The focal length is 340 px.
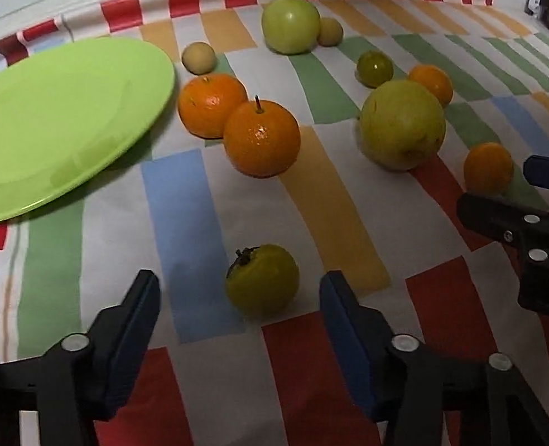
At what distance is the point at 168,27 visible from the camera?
296 mm

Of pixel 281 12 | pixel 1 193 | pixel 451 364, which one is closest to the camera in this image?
pixel 451 364

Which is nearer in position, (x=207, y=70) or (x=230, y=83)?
(x=230, y=83)

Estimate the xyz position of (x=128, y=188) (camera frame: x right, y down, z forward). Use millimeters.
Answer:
(-79, -18, 173)

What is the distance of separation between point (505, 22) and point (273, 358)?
53.1 cm

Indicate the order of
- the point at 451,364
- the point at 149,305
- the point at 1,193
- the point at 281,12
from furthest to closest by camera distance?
the point at 281,12, the point at 1,193, the point at 149,305, the point at 451,364

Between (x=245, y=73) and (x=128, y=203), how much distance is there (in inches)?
5.37

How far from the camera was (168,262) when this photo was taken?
15.0 centimetres

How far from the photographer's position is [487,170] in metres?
0.160

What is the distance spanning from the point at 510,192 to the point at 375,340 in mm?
163

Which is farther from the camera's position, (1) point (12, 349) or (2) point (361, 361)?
(1) point (12, 349)

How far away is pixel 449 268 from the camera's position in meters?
0.151

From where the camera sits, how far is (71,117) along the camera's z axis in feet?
0.666

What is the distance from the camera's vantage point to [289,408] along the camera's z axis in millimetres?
117

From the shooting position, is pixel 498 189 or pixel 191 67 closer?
pixel 498 189

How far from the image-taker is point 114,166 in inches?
7.22

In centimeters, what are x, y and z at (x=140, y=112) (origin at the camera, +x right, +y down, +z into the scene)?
(-8.0, -6.6, 18.8)

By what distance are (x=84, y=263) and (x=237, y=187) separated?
8.7 cm

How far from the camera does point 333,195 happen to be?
0.174 meters

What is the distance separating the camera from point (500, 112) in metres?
0.224

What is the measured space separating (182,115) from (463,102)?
8.24 inches

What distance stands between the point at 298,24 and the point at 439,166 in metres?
0.149

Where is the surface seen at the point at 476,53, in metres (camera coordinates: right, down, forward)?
(0.220, -0.169, 0.284)
